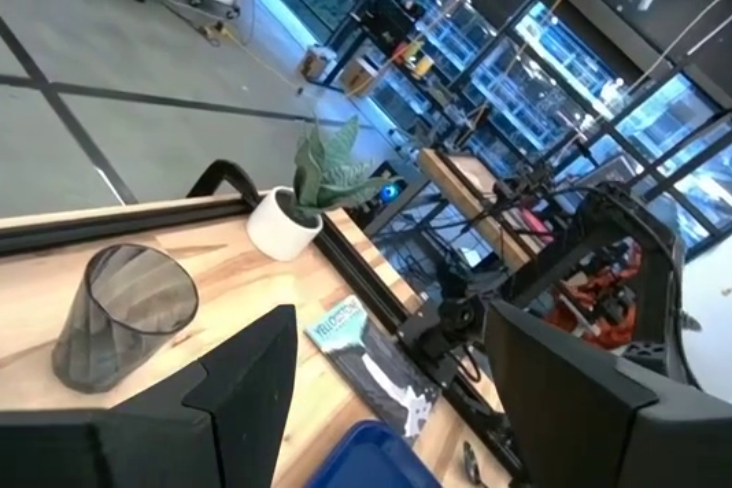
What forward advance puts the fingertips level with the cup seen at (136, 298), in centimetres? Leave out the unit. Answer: 25.5
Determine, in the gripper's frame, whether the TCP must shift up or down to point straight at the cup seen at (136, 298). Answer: down
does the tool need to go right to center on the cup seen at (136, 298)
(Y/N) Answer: N.
